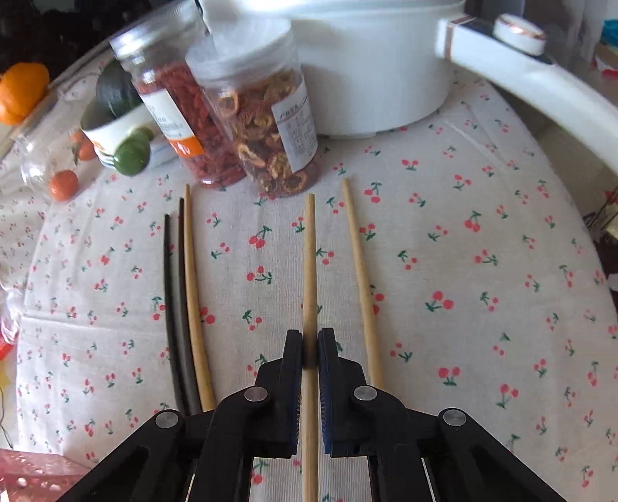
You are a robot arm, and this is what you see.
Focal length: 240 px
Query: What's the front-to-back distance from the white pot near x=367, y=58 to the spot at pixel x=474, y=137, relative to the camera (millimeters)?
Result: My estimate is 67 millimetres.
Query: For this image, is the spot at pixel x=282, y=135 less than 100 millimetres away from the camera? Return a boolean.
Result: False
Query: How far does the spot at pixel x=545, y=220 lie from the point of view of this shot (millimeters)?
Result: Maybe 168 millimetres.
